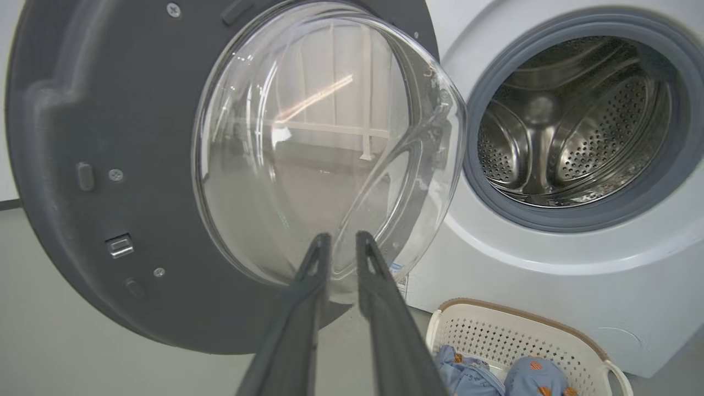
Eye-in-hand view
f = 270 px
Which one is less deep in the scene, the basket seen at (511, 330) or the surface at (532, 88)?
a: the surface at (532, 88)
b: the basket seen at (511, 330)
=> b
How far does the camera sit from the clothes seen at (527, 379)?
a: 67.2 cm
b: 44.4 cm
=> b
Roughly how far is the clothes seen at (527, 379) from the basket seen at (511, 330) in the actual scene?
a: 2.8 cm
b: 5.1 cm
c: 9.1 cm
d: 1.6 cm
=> c
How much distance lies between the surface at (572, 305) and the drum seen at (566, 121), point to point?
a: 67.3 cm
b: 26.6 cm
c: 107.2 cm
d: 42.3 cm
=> d
